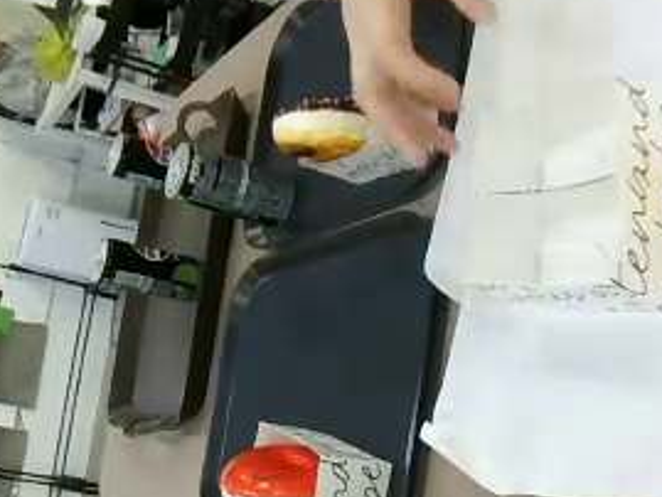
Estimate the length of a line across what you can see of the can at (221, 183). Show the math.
Physical size ≈ 11.2 cm
Edge pixels: (169, 169), (290, 202)
Apparent size = √((290 − 169)² + (202 − 169)²) = 125 px
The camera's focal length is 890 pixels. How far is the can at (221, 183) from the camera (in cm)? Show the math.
Distance from the camera = focal length × physical size / apparent size = 890 × 11.2 / 125 = 79.7 cm
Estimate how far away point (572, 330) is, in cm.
43.5
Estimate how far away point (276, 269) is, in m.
0.817
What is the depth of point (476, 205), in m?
0.478
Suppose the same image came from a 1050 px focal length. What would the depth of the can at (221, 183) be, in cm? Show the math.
Distance from the camera = focal length × physical size / apparent size = 1050 × 11.2 / 125 = 94.1 cm
